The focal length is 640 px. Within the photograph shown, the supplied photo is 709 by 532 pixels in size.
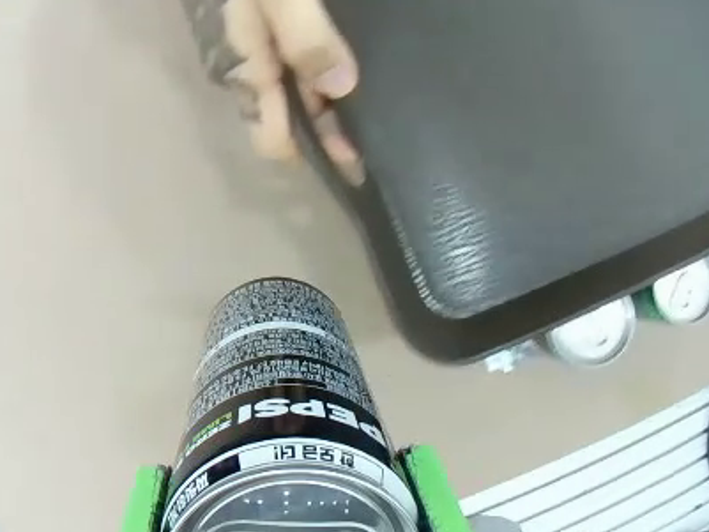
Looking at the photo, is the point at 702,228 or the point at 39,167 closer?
the point at 702,228

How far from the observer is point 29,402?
19.84 inches

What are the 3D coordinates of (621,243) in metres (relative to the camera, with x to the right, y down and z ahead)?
(0.145, -0.013, 0.327)

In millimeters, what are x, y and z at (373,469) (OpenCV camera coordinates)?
(4, 41, 124)

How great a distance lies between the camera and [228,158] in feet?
1.688

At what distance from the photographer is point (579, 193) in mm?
329

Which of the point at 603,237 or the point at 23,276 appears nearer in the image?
the point at 603,237

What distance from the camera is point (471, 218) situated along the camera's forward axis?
32.9 centimetres

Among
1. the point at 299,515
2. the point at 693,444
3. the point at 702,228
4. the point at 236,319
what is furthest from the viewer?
the point at 693,444

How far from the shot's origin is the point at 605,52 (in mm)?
335

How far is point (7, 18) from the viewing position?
517mm

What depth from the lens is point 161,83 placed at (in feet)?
1.693

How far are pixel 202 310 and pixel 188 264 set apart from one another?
0.130 ft

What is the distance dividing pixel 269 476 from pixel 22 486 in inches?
19.77

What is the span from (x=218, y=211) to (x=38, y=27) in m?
0.255

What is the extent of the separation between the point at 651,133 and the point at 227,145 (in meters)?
0.329

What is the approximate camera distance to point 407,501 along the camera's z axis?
12.6 cm
